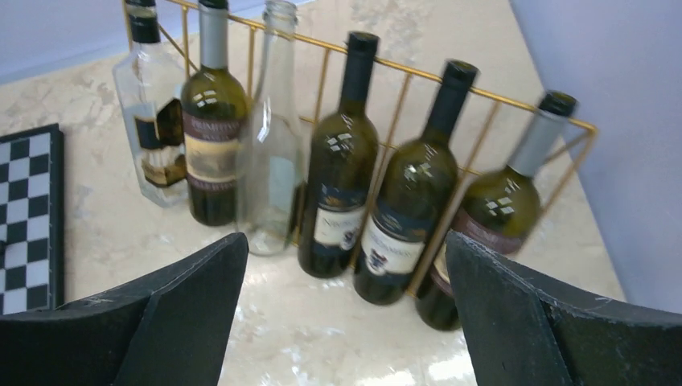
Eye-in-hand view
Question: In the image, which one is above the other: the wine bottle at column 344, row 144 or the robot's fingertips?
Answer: the wine bottle at column 344, row 144

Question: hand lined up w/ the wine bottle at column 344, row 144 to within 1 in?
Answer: no

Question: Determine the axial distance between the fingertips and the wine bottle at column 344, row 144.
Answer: 7.6 in

